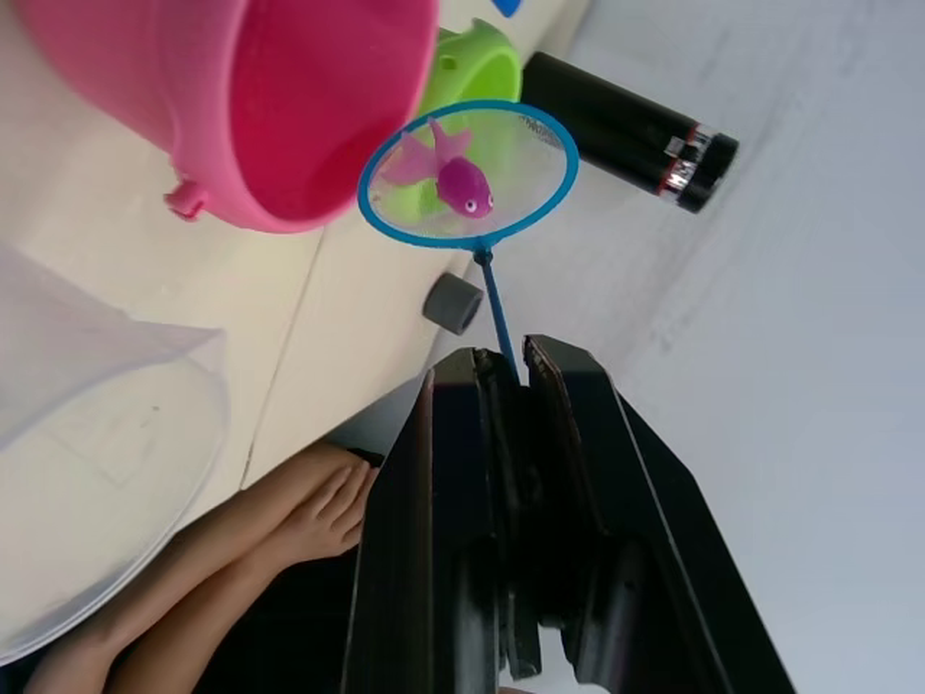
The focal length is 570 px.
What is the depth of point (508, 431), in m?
0.072
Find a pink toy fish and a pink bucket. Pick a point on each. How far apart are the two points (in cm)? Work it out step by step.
Pink toy fish: pixel (464, 188), depth ~ 20.0 cm
Pink bucket: pixel (320, 94), depth ~ 20.2 cm
Offset across the image ~ 6.2 cm
Depth offset = 20.2 - 20.0 = 0.2 cm
Distance = sqrt(offset across the image**2 + depth offset**2) = sqrt(6.2**2 + 0.2**2) = 6.2 cm
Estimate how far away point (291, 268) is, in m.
0.362
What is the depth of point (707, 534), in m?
0.061
